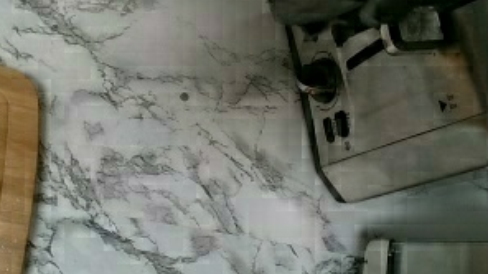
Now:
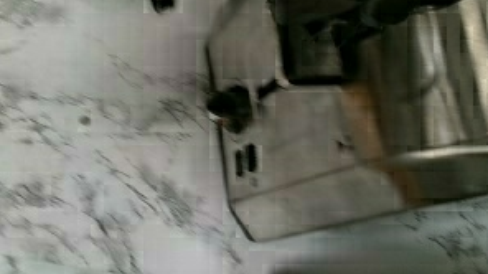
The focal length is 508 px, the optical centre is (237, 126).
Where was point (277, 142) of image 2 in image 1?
[371, 107]
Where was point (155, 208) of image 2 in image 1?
[251, 175]
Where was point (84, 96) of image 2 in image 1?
[182, 75]
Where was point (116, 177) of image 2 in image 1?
[215, 147]
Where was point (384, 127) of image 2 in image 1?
[486, 86]
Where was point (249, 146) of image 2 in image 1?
[340, 113]
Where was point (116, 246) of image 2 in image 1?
[221, 209]
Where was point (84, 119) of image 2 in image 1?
[184, 96]
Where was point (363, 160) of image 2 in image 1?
[465, 116]
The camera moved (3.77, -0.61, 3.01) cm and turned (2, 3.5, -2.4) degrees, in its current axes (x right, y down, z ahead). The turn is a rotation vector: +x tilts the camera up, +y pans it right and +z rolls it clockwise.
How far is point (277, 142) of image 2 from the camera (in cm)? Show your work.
In image 1: (371, 107)
Lens distortion: small
With the camera's turn undone = (371, 107) rotated by (-2, -3.5, 2.4) degrees = (339, 130)
Disparity in x = 339 - 277 = 62 px
Pixels from centre = 339 - 237 = 102 px
Depth = (focal length × move right - pixels from centre × move ahead) / disparity = (508 × 3.77 - 102 × 3.01) / 62 = (1915.16 - 307.02) / 62 = 1608.14 / 62 = 25.9 cm
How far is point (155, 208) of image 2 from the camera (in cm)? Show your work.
In image 1: (251, 175)
Lens distortion: small
With the camera's turn undone = (251, 175) rotated by (-2, -3.5, 2.4) degrees = (218, 193)
Disparity in x = 218 - 155 = 63 px
Pixels from centre = 218 - 237 = -19 px
Depth = (focal length × move right - pixels from centre × move ahead) / disparity = (508 × 3.77 - (-19) × 3.01) / 63 = (1915.16 - (-57.19)) / 63 = 1972.35 / 63 = 31.3 cm
